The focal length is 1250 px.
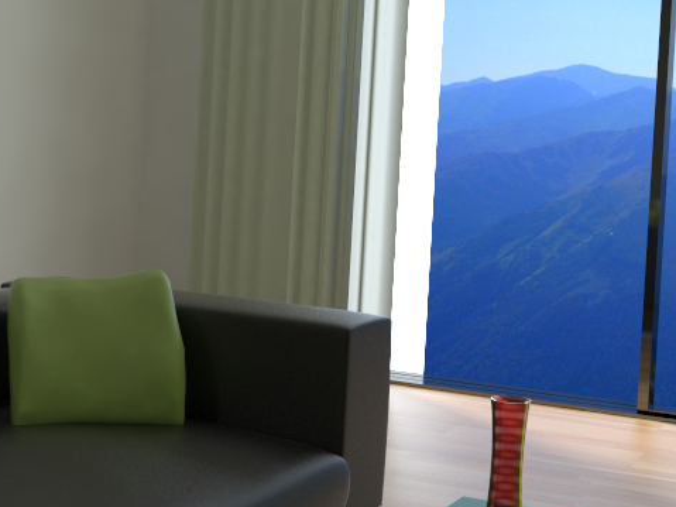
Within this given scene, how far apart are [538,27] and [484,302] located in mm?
2499

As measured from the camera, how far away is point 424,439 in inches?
175

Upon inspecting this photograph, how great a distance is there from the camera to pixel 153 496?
2398 millimetres

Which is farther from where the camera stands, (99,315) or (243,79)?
(243,79)

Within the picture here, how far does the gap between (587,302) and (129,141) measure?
20.4 feet

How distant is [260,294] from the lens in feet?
18.1

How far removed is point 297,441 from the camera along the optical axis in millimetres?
2919

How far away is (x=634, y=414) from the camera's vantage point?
4.93 meters

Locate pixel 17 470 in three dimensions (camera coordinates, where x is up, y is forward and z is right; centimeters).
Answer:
(-41, 248, -61)

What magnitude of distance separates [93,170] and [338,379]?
9.87ft

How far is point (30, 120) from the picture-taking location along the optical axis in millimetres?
5220

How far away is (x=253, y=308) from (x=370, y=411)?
1.23 ft

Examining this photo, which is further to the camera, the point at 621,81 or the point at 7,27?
the point at 621,81

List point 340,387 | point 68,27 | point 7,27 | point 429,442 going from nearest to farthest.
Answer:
point 340,387 < point 429,442 < point 7,27 < point 68,27

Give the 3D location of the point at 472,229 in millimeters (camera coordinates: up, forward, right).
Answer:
(213, 11082, 1192)

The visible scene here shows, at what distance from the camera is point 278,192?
5465 mm

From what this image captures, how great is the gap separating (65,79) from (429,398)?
80.5 inches

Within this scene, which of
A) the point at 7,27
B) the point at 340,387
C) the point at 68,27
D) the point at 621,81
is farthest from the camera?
the point at 621,81

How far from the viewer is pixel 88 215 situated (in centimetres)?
562

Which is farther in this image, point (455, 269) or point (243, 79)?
point (455, 269)

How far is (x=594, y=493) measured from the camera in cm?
385

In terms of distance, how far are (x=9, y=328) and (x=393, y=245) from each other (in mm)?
2506

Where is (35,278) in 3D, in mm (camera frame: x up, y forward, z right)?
(-56, 2987, -699)
